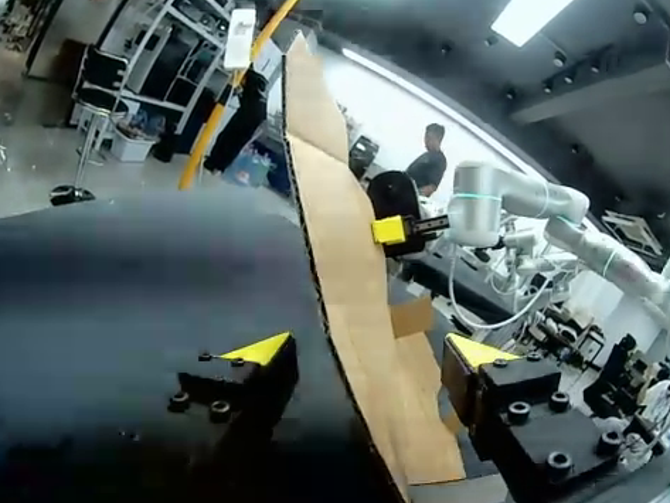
From pixel column 184, row 46, how far is pixel column 442, row 265 in metres? Return JSON. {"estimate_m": 3.07}
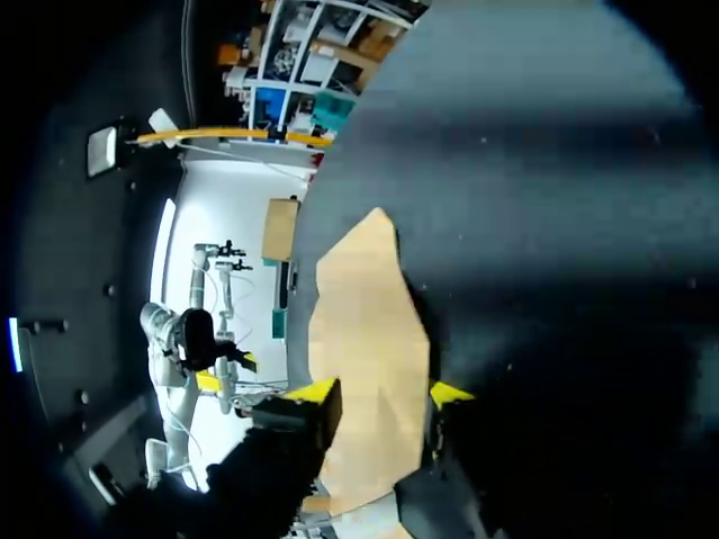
From pixel column 419, row 204, how far is pixel column 296, row 298 in metres? Return JSON. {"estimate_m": 0.49}
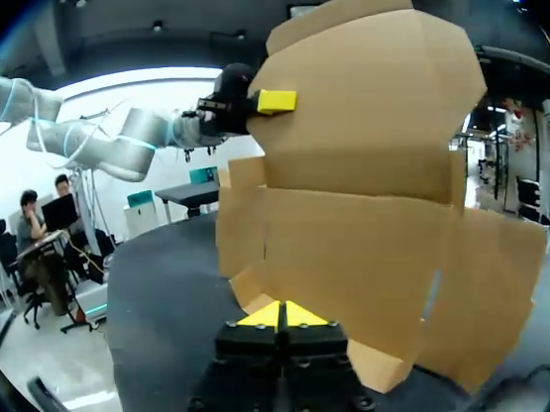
From pixel column 340, row 154, how far is pixel column 186, row 386 in metres? Return JSON. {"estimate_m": 0.25}
